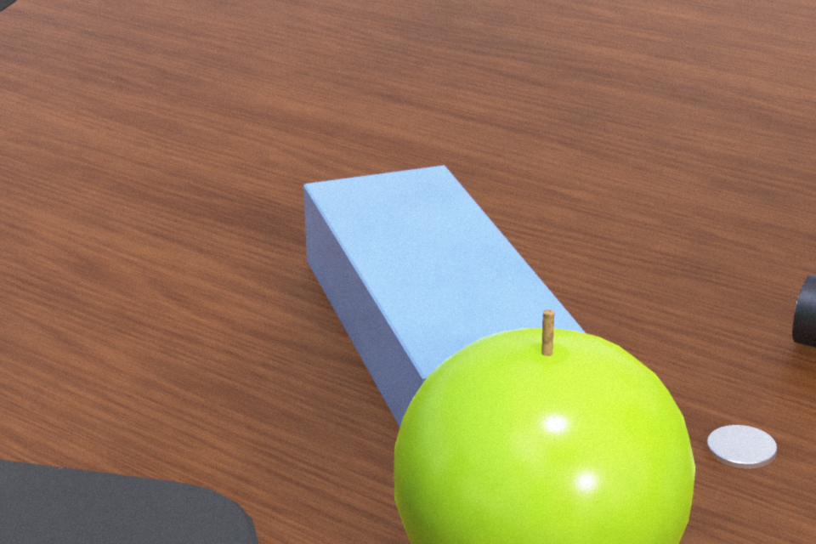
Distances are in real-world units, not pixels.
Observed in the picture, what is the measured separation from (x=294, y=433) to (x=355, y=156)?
0.631 ft

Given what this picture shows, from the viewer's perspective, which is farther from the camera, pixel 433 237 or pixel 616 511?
pixel 433 237

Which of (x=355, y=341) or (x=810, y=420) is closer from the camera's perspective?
(x=810, y=420)

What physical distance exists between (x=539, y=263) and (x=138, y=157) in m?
0.174

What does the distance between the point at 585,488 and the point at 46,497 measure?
0.140m

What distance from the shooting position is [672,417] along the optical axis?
1.072ft

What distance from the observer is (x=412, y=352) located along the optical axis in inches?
15.50

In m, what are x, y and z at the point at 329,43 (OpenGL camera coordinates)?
(-0.036, 0.106, -0.701)

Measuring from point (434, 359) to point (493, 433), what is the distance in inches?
3.09

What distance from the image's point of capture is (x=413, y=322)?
16.06 inches

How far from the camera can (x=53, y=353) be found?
17.80 inches

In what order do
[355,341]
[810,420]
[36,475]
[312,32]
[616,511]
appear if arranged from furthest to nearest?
[312,32], [355,341], [810,420], [36,475], [616,511]

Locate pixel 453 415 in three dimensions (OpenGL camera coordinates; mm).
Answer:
(10, -30, -320)

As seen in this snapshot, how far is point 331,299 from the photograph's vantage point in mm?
475

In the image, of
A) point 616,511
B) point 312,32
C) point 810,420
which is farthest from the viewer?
point 312,32

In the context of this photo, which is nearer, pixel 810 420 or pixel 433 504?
pixel 433 504

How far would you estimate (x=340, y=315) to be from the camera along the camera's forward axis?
18.33 inches

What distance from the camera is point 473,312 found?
0.413 meters

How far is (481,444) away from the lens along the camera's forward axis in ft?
1.028

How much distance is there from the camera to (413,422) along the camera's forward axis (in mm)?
330

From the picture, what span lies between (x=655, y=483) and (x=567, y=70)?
0.375m

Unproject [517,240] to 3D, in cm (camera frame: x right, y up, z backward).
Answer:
(3.7, 1.1, -51.7)

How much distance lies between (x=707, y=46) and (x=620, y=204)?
0.182 metres
